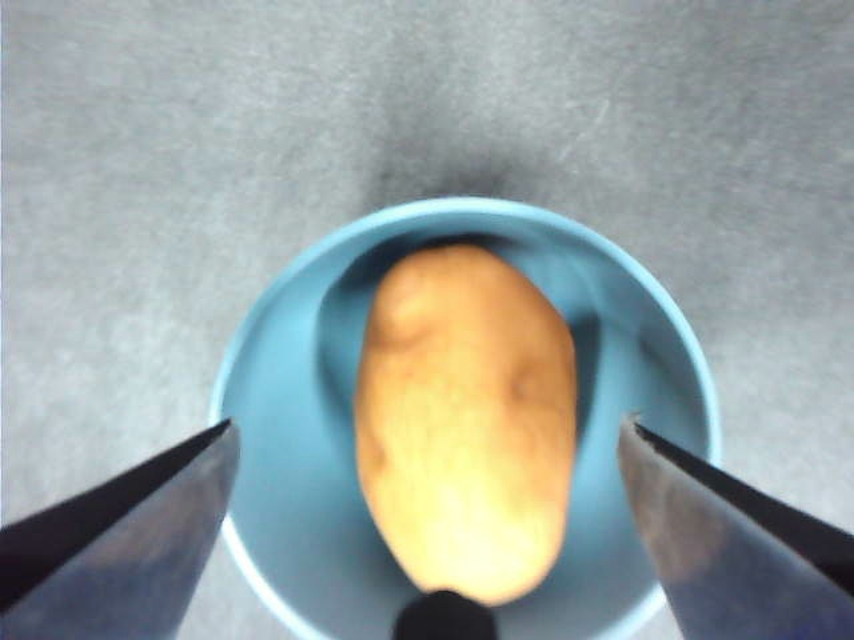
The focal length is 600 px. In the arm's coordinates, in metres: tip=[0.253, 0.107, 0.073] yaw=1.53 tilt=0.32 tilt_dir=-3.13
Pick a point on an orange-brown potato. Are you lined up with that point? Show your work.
Orange-brown potato: pixel (465, 419)
Where the gripper would land: (437, 433)
Error right in the image ≈ 0.006 m
Error up in the image ≈ 0.003 m
Image right, in the arm's axes = (cos(yaw), sin(yaw)) = (cos(1.53), sin(1.53)) = (0.041, 0.999)
Image up, in the arm's axes = (-sin(yaw), cos(yaw)) = (-0.999, 0.041)
Move = error right · image right + error up · image up = 0.006 · (0.041, 0.999) + 0.003 · (-0.999, 0.041) = (-0.003, 0.006) m
New position = tip + move = (0.253, 0.107) + (-0.003, 0.006) = (0.250, 0.113) m
Distance to move = √((-0.003)² + 0.006²) = 0.007 m
Lined up (within 0.02 m)? 0.007 < 0.02, so yes
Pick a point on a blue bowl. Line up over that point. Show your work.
Blue bowl: pixel (274, 439)
Where the gripper would land: (437, 433)
Error right in the image ≈ -0.044 m
Error up in the image ≈ -0.009 m
Image right, in the arm's axes = (cos(yaw), sin(yaw)) = (cos(1.53), sin(1.53)) = (0.041, 0.999)
Image up, in the arm's axes = (-sin(yaw), cos(yaw)) = (-0.999, 0.041)
Move = error right · image right + error up · image up = -0.044 · (0.041, 0.999) + (-0.009) · (-0.999, 0.041) = (0.007, -0.044) m
New position = tip + move = (0.253, 0.107) + (0.007, -0.044) = (0.260, 0.063) m
Distance to move = √(0.007² + (-0.044)²) = 0.045 m
Lined up already (within 0.02 m)? 0.045 ≥ 0.02, so no
